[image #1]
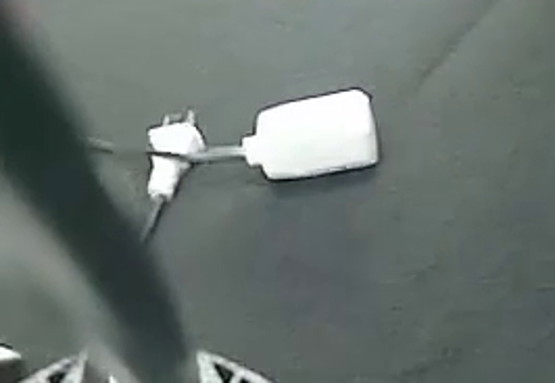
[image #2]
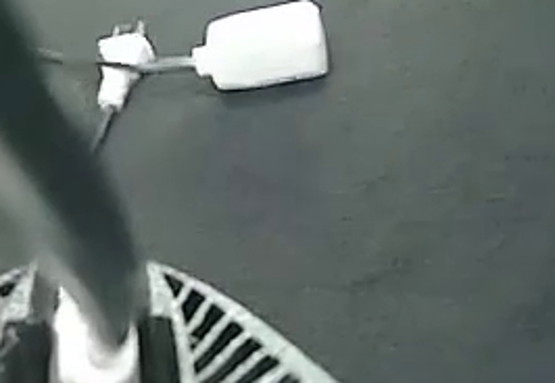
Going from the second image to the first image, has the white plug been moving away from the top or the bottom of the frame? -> the top
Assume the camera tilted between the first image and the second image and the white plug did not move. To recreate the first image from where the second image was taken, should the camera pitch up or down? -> up
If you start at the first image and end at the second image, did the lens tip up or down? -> down
